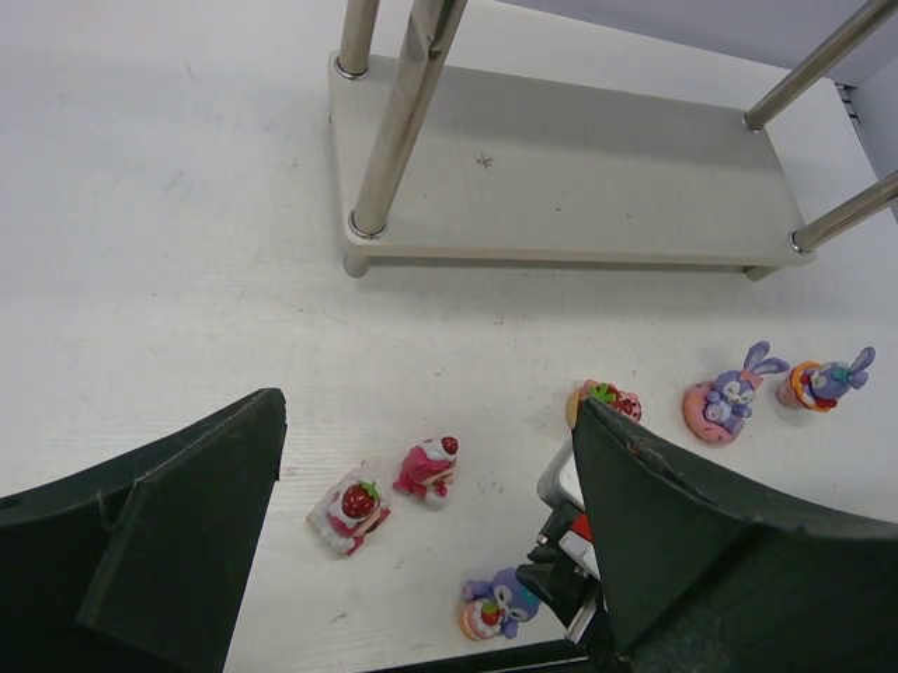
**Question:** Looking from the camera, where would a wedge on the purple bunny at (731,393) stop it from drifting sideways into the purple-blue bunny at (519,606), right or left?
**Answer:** Left

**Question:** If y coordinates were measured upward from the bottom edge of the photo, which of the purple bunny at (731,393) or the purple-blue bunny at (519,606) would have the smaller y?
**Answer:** The purple-blue bunny

